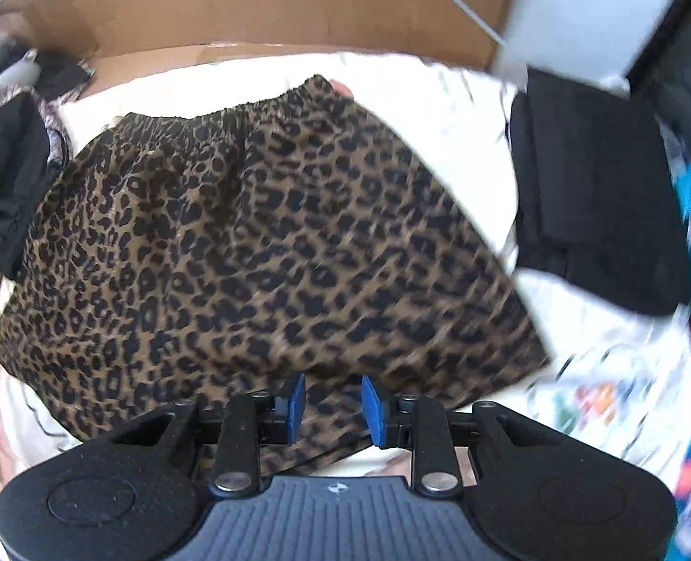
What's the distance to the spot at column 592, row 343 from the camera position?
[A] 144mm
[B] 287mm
[B] 287mm
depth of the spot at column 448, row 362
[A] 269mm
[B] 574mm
[A] 269mm
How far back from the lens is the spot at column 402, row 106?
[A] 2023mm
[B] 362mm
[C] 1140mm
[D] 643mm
[B] 362mm
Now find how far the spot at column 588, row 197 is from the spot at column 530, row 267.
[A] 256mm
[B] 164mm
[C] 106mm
[C] 106mm
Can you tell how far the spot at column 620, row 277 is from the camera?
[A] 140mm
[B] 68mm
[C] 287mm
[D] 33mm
[C] 287mm
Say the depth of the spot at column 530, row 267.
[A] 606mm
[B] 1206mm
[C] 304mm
[C] 304mm
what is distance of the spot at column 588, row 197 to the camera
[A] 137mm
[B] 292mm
[B] 292mm
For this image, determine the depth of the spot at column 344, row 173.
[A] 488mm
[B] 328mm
[B] 328mm
